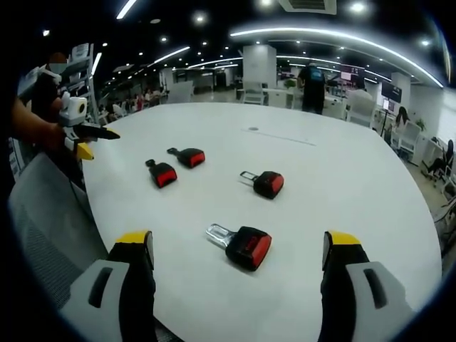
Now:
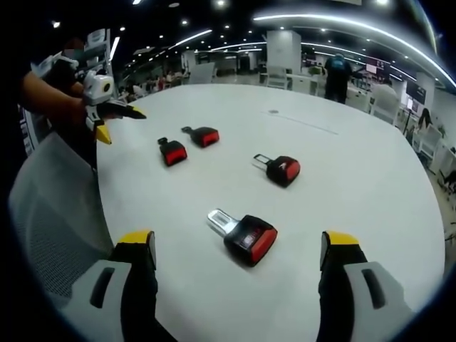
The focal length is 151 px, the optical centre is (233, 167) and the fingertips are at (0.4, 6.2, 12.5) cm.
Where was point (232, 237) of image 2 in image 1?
[232, 247]
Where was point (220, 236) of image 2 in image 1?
[220, 248]
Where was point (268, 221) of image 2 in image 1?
[261, 230]
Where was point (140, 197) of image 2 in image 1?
[136, 217]
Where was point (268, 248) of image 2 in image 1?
[265, 253]
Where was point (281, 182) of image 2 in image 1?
[268, 195]
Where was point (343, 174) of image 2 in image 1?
[324, 181]
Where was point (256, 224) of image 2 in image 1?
[252, 233]
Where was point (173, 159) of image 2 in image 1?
[164, 181]
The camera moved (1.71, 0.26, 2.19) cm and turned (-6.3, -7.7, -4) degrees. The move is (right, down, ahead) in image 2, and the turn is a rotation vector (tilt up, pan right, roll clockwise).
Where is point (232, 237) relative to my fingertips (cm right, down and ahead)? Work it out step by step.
Match in image 1: (232, 247)
Lens distortion: small
With the camera's turn undone = (232, 247) rotated by (6.3, 7.7, 4) degrees = (247, 228)
Disparity in x = 247 - 232 = 15 px
Pixels from centre = 247 - 233 = 14 px
Depth = (focal length * move right - pixels from centre * move ahead) / disparity = (151 * 1.71 - 14 * 2.19) / 15 = (258.21 - 30.66) / 15 = 227.55 / 15 = 15.2 cm
Right of the camera ~ -0.1 cm
Down from the camera ~ 7.8 cm
From the fingertips = (right, down, depth) - fingertips = (-0.1, 7.8, 15.2) - (0.4, 6.2, 12.5) = (-0.5, 1.6, 2.7) cm
Would closing now pinch that exact spot? no
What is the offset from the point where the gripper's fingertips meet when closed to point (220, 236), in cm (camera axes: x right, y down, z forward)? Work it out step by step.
Match in image 1: (220, 248)
Lens distortion: too large to triangulate
Depth ~ 17.8 cm
Right of the camera ~ -1.7 cm
Down from the camera ~ 9.0 cm
From the fingertips = (right, down, depth) - fingertips = (-1.7, 9.0, 17.8) - (0.4, 6.2, 12.5) = (-2.1, 2.8, 5.3) cm
Would closing now pinch that exact spot? no
